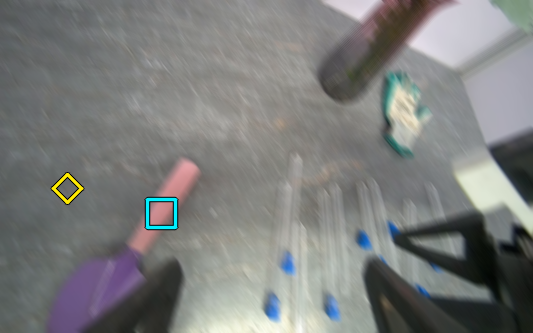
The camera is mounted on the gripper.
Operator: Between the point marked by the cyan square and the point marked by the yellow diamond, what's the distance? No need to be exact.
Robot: Approximately 10 cm
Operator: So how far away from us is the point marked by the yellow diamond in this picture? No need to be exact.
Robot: Approximately 20 cm
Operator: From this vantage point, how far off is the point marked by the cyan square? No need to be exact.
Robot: Approximately 20 cm
